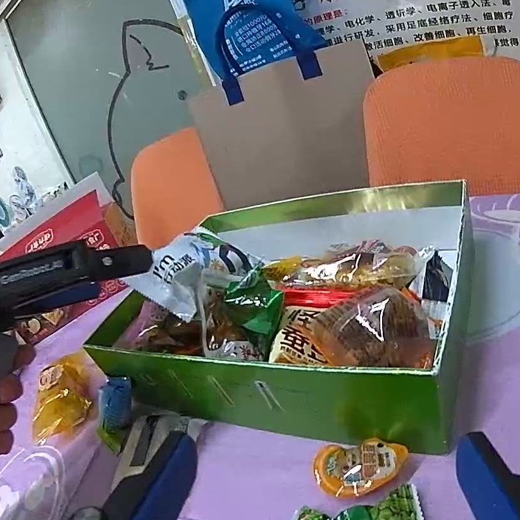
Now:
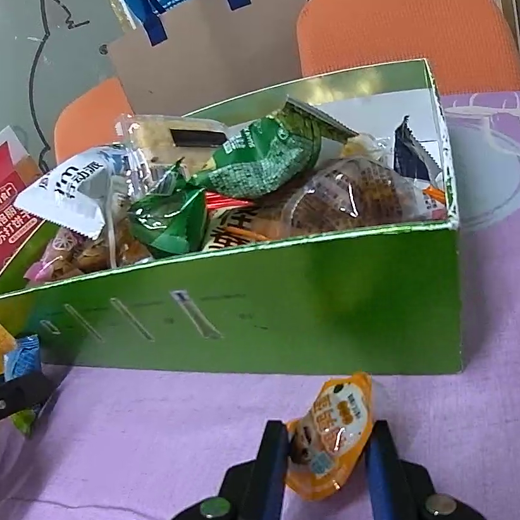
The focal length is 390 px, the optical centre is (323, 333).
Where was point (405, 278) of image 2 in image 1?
[405, 397]
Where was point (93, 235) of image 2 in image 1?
[187, 318]
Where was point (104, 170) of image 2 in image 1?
[195, 263]
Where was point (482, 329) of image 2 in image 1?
[469, 424]
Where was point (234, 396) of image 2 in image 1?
[288, 452]
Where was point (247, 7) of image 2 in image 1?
[318, 79]
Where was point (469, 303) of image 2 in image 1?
[464, 403]
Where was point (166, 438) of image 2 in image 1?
[234, 475]
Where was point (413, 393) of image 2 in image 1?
[411, 465]
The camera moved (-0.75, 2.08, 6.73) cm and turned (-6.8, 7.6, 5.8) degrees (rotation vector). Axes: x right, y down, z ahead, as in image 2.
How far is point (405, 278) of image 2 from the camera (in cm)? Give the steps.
Same point in image 1: (405, 397)
Lens distortion: small
With the camera's turn undone = (405, 397) rotated by (6.8, -7.6, -5.8) degrees = (355, 344)
Parallax in y = 344 - 278 = 66 px
Pixels from centre = 344 - 333 = 11 px
Depth = (focal length * move down - pixels from centre * move ahead) / parallax = (390 * 2.08 - 11 * 6.73) / 66 = (811.2 - 74.03) / 66 = 737.17 / 66 = 11.2 cm
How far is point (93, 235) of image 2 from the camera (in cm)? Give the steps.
Same point in image 1: (187, 318)
Lens distortion: too large to triangulate
Depth by eye ≈ 16.9 cm
